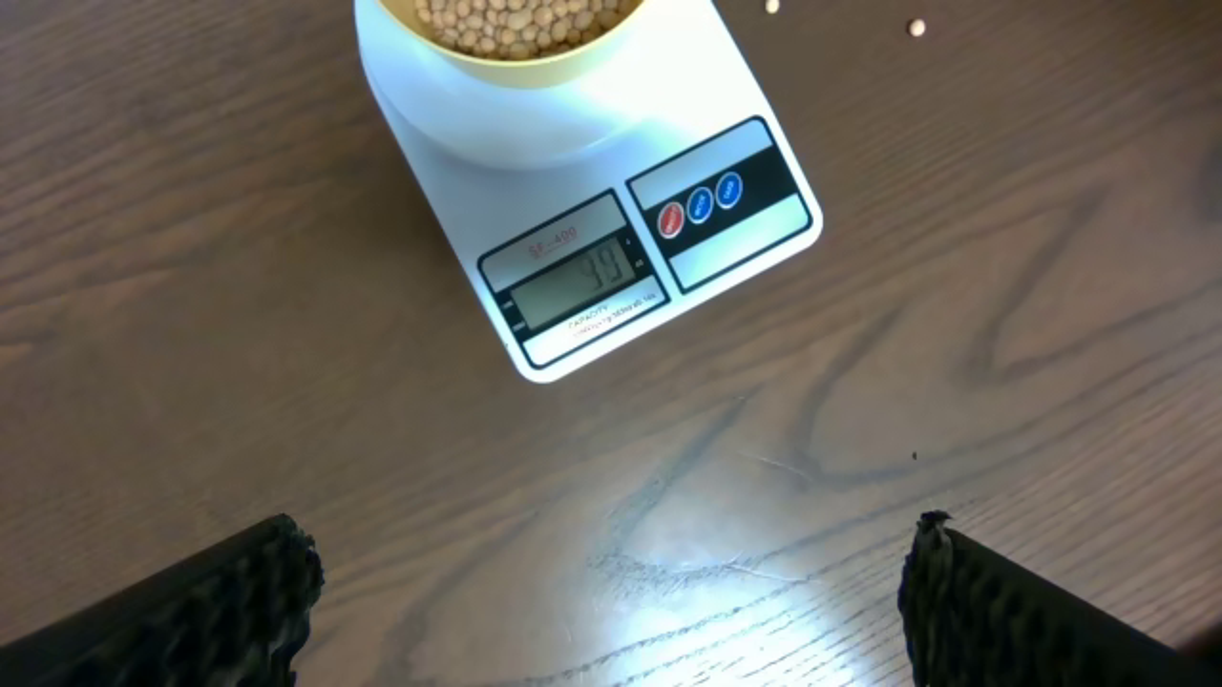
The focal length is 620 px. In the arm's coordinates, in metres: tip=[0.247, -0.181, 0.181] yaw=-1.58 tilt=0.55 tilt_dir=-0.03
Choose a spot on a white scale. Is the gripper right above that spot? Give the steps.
White scale: at (600, 241)
Going straight down, the gripper lands at: (608, 456)
Offset right in the image: about -0.005 m
Offset up in the image: about 0.094 m
Image right, in the arm's axes = (cos(yaw), sin(yaw)) = (cos(-1.58), sin(-1.58)) = (-0.009, -1.000)
Image up, in the arm's axes = (-sin(yaw), cos(yaw)) = (1.000, -0.009)
Move = offset right * image right + offset up * image up = -0.005 * (-0.009, -1.000) + 0.094 * (1.000, -0.009) = (0.094, 0.004) m
Target = tip + move = (0.247, -0.181) + (0.094, 0.004) = (0.341, -0.177) m
Length of the move = sqrt(0.094^2 + 0.004^2) = 0.094 m
Lined up (within 0.02 m)? 0.094 >= 0.02, so no
